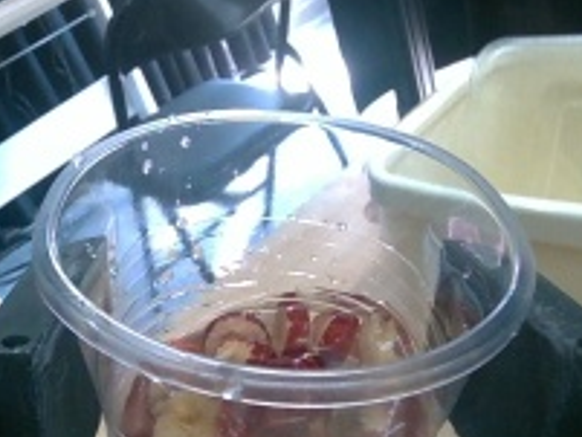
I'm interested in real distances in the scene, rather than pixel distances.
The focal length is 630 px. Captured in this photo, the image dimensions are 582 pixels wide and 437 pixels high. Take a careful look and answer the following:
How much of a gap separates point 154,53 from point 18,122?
1185mm

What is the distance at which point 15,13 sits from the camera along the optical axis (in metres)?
1.391

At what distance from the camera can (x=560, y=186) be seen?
0.403m

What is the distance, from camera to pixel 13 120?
6.421ft

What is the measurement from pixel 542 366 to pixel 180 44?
40.05 inches

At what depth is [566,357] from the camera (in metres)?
0.075

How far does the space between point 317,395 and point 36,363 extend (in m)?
0.033

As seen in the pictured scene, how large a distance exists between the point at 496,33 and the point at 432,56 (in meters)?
0.163

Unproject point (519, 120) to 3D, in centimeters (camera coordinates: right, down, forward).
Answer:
(13.7, -5.9, 40.8)

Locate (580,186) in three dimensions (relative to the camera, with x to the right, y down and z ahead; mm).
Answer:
(169, -18, 397)

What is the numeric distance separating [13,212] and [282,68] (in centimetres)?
119.3

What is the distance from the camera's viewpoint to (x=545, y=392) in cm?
7.8

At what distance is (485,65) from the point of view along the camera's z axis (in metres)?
0.405

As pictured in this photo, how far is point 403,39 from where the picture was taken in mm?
1596

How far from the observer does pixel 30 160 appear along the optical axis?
191.4cm

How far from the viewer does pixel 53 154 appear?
6.508ft

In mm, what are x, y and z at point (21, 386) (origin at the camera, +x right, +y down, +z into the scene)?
(-31, 19, 69)
